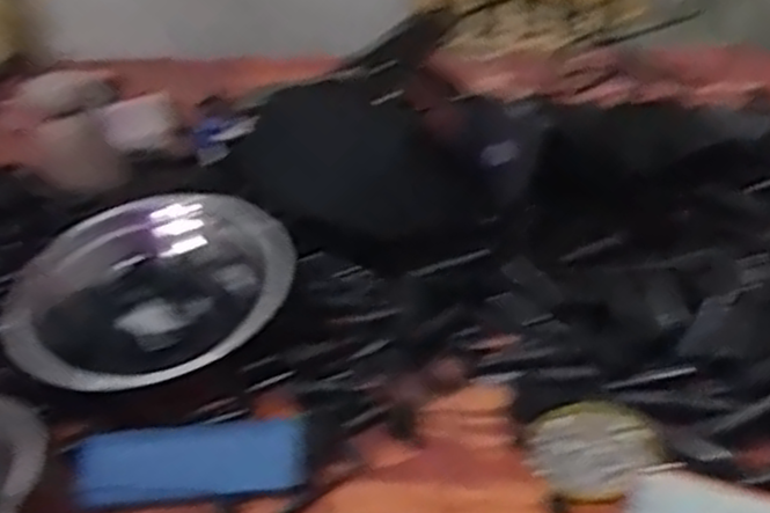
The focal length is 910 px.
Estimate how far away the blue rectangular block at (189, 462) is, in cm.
67.9
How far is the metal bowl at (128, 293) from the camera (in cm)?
78.0
